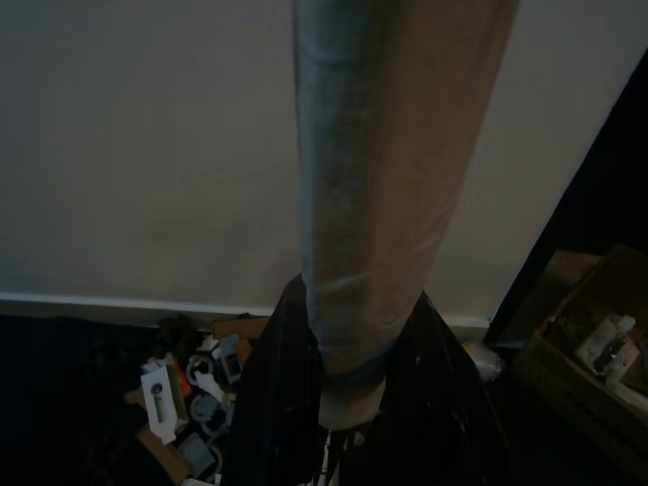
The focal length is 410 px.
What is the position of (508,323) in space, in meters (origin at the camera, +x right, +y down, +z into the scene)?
(0.303, 0.133, 0.665)

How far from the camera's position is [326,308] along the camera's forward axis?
0.213ft

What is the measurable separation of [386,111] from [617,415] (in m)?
0.637

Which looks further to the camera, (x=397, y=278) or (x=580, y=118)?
(x=580, y=118)

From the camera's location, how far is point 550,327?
2.284 feet

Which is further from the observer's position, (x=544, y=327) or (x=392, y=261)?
(x=544, y=327)

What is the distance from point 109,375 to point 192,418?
16.5 cm

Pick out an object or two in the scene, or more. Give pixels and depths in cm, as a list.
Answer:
- grey broom handle [395, 201]: 5.9 cm

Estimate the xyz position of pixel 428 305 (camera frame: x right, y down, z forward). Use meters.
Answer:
(0.020, 0.012, 0.077)

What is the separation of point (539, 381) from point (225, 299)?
1.679 feet

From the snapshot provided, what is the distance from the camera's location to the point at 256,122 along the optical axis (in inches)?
17.57

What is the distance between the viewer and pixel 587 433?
585 mm

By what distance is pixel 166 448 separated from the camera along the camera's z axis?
24.36 inches

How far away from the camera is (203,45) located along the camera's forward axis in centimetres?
38.6

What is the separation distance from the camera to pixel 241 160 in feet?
1.571

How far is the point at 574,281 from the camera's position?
2.134 ft

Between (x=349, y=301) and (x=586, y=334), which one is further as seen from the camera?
(x=586, y=334)
